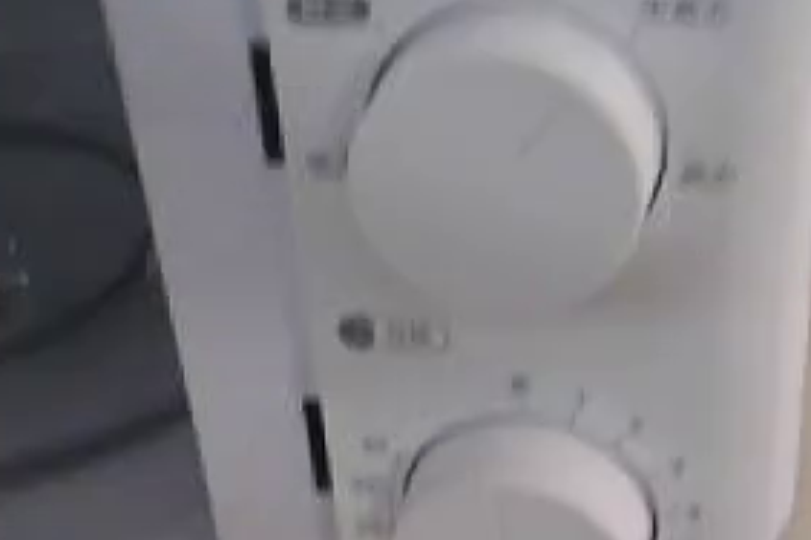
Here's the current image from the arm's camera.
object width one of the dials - 4 centimeters
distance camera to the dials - 20 centimeters
